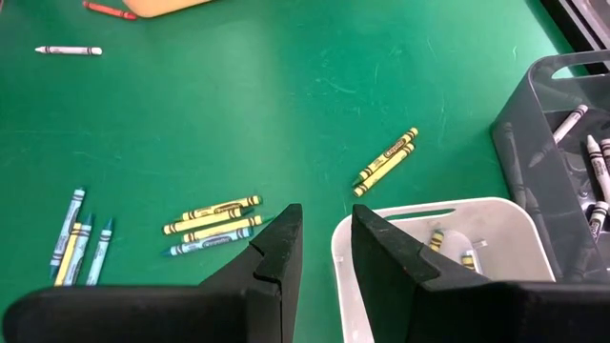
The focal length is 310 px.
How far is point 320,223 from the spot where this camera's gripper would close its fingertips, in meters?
0.192

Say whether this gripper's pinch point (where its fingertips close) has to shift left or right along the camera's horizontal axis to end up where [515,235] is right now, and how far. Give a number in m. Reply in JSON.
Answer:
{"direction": "right", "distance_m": 0.141}

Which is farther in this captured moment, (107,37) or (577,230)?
(107,37)

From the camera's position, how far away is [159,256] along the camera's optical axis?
0.299 metres

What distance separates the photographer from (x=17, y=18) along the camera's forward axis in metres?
0.440

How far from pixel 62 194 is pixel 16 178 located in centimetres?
6.5

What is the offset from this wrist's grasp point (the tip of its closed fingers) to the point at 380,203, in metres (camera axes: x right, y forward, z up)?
(0.064, 0.191, -0.015)

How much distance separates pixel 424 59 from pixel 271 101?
185mm

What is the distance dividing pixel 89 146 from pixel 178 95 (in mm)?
116

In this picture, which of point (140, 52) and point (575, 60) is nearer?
point (575, 60)

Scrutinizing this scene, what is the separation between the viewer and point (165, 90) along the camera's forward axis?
0.373 m

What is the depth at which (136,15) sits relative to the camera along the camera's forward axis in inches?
16.55

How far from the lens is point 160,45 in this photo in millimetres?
401

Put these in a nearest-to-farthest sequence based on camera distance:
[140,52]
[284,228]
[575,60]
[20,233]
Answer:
[284,228], [575,60], [20,233], [140,52]

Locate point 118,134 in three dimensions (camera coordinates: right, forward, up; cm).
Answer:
(-21.3, 35.5, 4.0)

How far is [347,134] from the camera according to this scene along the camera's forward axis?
33.1 centimetres

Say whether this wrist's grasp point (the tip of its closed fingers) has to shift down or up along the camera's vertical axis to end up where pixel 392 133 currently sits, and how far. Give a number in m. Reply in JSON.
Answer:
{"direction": "up", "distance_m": 0.056}

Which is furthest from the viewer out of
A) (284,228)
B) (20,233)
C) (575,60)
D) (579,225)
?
(20,233)

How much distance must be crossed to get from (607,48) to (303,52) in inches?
12.80

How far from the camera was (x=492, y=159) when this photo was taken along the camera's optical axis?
307 millimetres

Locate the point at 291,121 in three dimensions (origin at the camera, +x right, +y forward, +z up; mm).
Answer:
(-14, 342, 53)

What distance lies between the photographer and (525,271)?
0.699ft

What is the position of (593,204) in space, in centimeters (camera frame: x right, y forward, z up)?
(26.3, 27.7, -3.2)

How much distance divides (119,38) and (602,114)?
56.9 centimetres

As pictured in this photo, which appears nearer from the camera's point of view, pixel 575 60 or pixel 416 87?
pixel 575 60

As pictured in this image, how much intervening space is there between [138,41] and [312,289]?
1.246ft

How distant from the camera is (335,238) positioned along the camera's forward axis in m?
0.216
